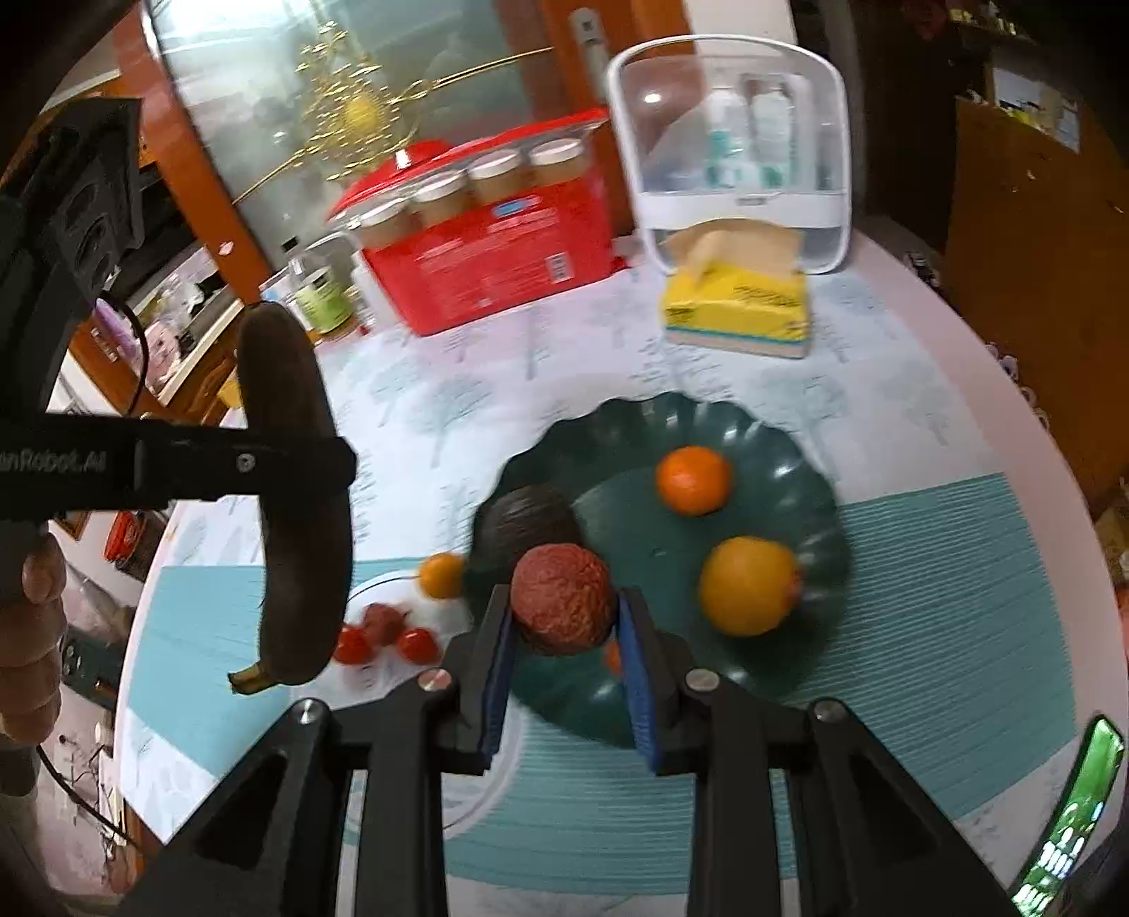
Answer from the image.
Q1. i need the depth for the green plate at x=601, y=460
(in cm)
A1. roughly 31.4 cm

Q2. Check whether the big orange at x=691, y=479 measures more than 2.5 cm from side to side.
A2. yes

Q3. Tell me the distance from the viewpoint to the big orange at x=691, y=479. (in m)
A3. roughly 0.252 m

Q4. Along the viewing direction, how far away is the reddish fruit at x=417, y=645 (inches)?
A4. roughly 9.9 in

